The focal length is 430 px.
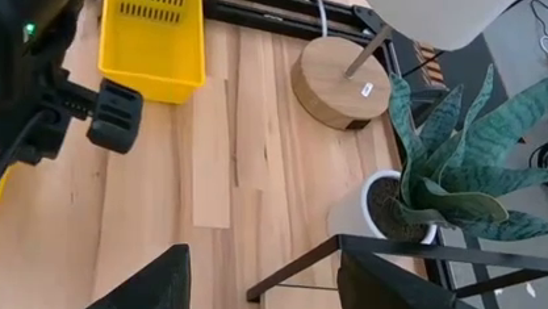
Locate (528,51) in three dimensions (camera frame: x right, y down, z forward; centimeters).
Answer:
(152.0, -60.8, 276.1)

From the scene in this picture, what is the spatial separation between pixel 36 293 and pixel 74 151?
15.0 cm

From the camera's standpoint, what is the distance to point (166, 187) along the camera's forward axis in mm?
453

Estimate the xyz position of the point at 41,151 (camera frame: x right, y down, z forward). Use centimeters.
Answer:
(-14.2, -0.2, 24.7)

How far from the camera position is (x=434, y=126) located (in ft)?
1.368

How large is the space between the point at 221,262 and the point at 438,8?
328 mm

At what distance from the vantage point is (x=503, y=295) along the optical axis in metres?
1.728

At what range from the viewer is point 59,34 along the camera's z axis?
0.234 m

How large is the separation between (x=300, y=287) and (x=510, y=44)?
2.801 metres

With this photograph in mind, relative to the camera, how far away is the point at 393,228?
1.500ft

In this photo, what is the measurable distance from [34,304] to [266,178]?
278 millimetres

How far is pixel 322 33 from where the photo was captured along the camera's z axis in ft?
2.151

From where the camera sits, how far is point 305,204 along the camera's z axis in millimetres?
514

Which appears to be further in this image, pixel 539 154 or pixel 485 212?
pixel 539 154

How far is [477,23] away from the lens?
17.48 inches

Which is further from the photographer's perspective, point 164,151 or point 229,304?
point 164,151

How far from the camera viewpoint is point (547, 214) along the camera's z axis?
2074 mm

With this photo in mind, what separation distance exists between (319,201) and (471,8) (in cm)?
25.2

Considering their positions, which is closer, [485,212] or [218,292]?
[485,212]

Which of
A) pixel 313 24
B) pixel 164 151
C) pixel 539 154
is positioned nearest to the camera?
pixel 164 151

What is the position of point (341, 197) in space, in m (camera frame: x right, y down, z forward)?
(0.082, 0.055, 0.542)

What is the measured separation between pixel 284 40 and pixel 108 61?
10.70 inches

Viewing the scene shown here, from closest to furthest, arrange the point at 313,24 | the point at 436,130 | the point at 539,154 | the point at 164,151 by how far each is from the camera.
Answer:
the point at 436,130
the point at 164,151
the point at 313,24
the point at 539,154
